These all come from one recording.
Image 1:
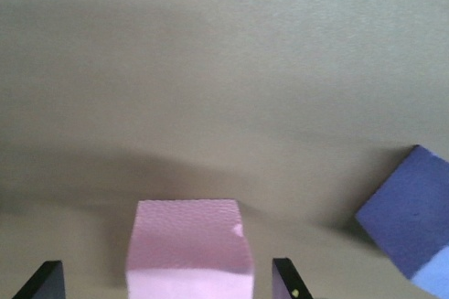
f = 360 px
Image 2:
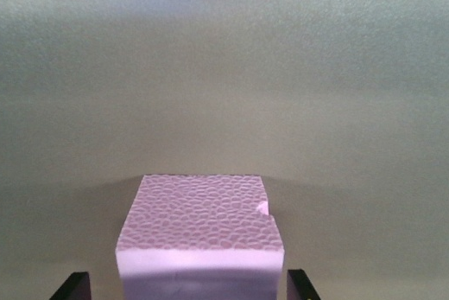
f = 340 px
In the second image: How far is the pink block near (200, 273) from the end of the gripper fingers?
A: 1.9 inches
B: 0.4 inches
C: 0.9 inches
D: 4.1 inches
A
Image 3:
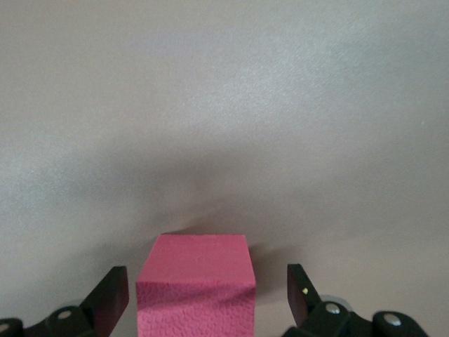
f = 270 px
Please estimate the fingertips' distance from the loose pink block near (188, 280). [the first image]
0.5 inches.
